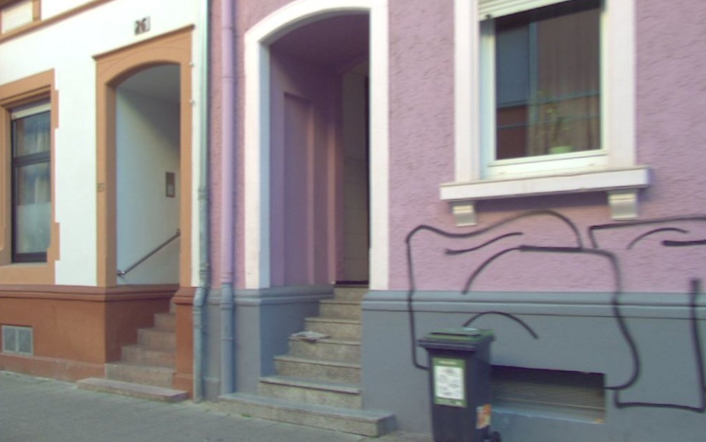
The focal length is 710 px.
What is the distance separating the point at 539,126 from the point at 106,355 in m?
5.36

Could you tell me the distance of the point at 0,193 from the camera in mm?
9614

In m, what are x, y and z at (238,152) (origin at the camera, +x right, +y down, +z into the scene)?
(-1.19, -0.68, 7.23)

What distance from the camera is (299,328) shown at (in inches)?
292

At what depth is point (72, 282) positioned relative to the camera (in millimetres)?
8545

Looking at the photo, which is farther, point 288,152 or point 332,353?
point 288,152

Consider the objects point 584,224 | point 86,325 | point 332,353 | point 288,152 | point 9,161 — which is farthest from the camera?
point 9,161

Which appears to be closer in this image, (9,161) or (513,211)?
(513,211)

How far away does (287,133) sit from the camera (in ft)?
25.0

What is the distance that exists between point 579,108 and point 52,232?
265 inches

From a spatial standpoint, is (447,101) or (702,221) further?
(447,101)

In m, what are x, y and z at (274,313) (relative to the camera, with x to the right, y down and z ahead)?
(-0.79, 0.91, 7.08)

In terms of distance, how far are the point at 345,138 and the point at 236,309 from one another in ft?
8.38

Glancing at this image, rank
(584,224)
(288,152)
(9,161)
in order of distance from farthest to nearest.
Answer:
(9,161) > (288,152) > (584,224)

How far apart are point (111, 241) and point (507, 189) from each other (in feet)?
16.1

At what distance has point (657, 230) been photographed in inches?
207

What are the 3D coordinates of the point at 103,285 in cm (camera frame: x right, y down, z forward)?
(-303, 75, 823)

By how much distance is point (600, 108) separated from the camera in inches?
242

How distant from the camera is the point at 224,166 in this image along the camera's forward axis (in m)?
7.11

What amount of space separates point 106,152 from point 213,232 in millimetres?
1996

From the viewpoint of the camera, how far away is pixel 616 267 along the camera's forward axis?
5352mm

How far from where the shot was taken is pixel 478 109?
5.90 metres

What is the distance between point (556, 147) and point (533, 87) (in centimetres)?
56
